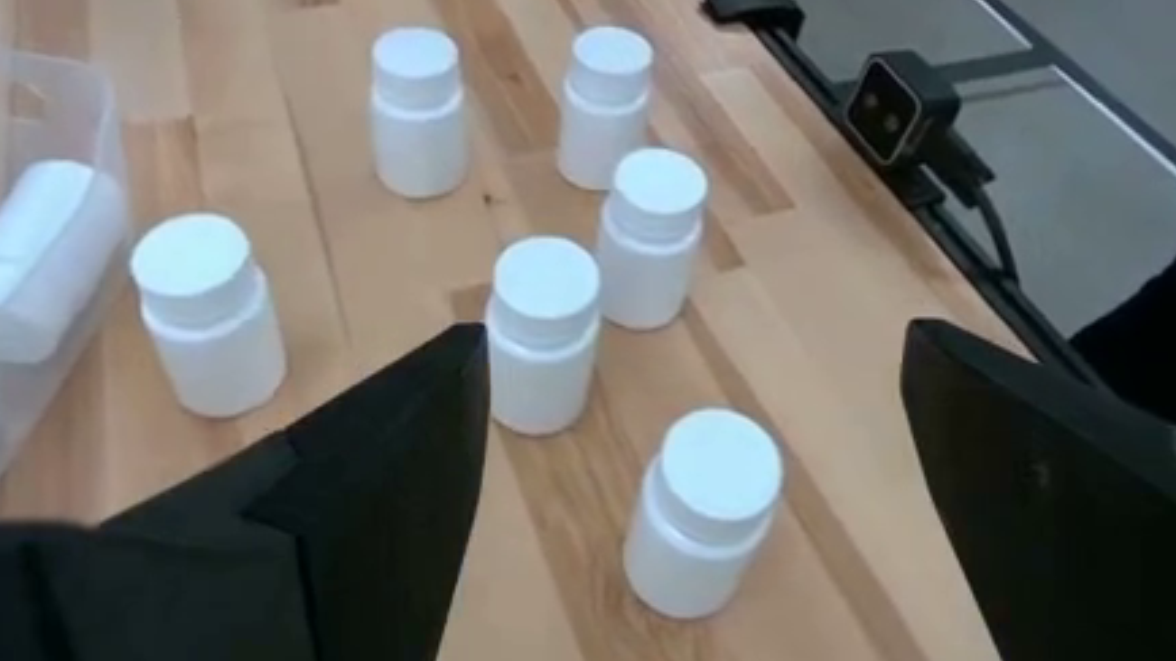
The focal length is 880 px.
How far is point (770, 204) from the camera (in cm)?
43.5
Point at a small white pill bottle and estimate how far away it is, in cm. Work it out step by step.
Position in the image: (605, 90)
Opposite edges: (598, 189), (610, 27)
Size in pixels = √((610 - 598)² + (189 - 27)²) = 162 px
Actual size ≈ 7.7 cm
Distance from the camera = focal length · actual size / size in pixels = 880 · 7.7 / 162 = 41.8 cm
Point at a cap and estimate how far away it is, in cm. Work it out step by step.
Position in the image: (418, 82)
Opposite edges: (375, 69), (456, 69)
Size in pixels = 456 - 375 = 81 px
Actual size ≈ 3.3 cm
Distance from the camera = focal length · actual size / size in pixels = 880 · 3.3 / 81 = 35.9 cm
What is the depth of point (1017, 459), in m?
0.08
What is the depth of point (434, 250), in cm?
38.7
